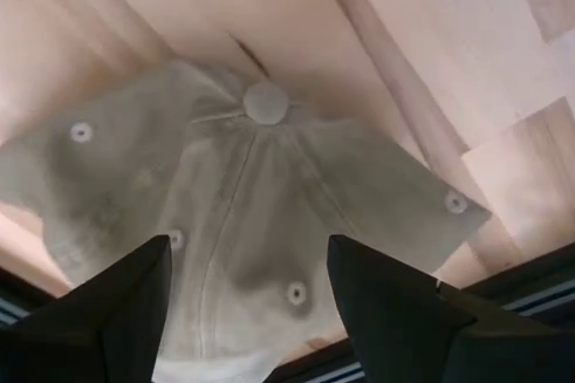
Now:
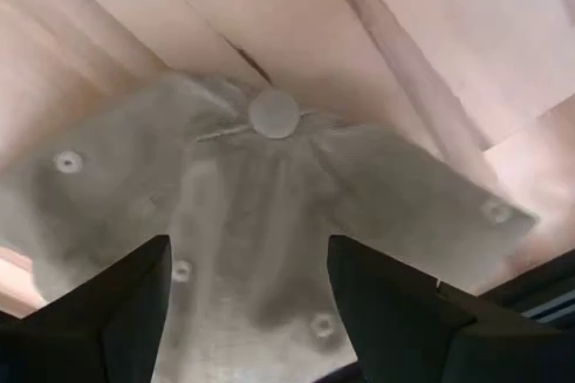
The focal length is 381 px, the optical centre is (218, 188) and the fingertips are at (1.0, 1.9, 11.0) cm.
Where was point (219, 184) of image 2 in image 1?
[213, 162]
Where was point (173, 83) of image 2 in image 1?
[180, 69]
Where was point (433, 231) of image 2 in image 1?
[399, 216]
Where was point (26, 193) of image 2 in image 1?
[43, 159]
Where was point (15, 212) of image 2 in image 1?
[32, 176]
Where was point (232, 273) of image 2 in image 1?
[219, 242]
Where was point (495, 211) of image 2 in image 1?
[455, 202]
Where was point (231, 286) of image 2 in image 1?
[216, 252]
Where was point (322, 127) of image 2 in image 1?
[309, 118]
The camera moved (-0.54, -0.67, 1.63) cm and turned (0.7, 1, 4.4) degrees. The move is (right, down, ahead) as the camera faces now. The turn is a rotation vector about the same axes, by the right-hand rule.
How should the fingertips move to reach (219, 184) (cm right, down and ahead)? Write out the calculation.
Match in image 1: (213, 162)
Lens distortion: small
With the camera's turn undone = (213, 162) rotated by (-0.7, -1, -4.4) degrees = (205, 167)
Disparity in y = 167 - 184 = -17 px
Pixels from centre = 167 - 188 = -21 px
Depth = (focal length · move down - pixels from centre · move ahead) / disparity = (381 · (-0.67) - (-21) · 1.63) / (-17) = (-255.27 - (-34.23)) / (-17) = -221.04 / (-17) = 13.0 cm
Right of the camera = (x - centre x) · depth / focal length = (219 - 218) · 13.0 / 381 = 0.0 cm
Down from the camera = (y - centre y) · depth / focal length = (184 - 188) · 13.0 / 381 = -0.1 cm
From the fingertips = (right, down, depth) - fingertips = (0.0, -0.1, 13.0) - (1.0, 1.9, 11.0) = (-1.0, -2.0, 2.0) cm
Between the fingers? no
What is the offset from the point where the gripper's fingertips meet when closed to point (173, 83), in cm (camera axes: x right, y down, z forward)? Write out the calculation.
Match in image 1: (180, 69)
Lens distortion: small
With the camera's turn undone = (180, 69) rotated by (-0.7, -1, -4.4) degrees = (165, 77)
Disparity in x = 165 - 173 = -8 px, too small to triangulate
Depth ≈ 12.9 cm
Right of the camera = (x - centre x) · depth / focal length = (173 - 218) · 12.9 / 381 = -1.5 cm
Down from the camera = (y - centre y) · depth / focal length = (83 - 188) · 12.9 / 381 = -3.6 cm
From the fingertips = (right, down, depth) - fingertips = (-1.5, -3.6, 12.9) - (1.0, 1.9, 11.0) = (-2.5, -5.5, 1.9) cm
Between the fingers? no
